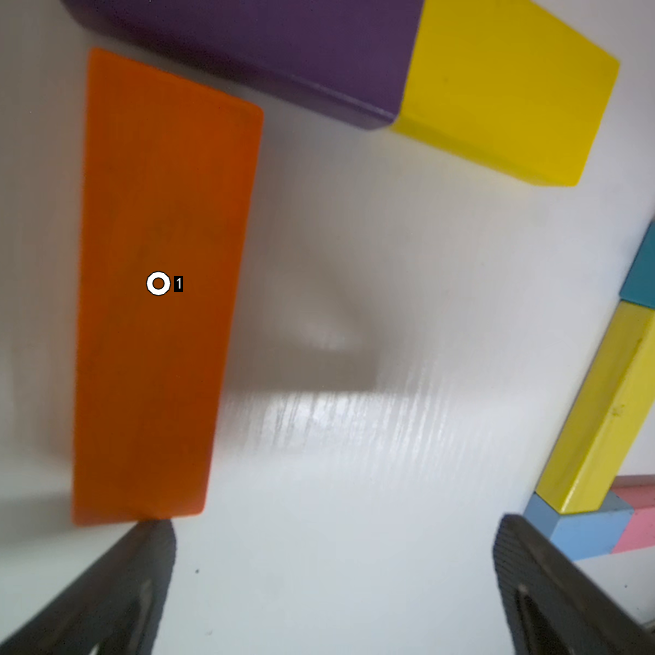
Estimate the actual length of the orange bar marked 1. approx. 8.9 cm
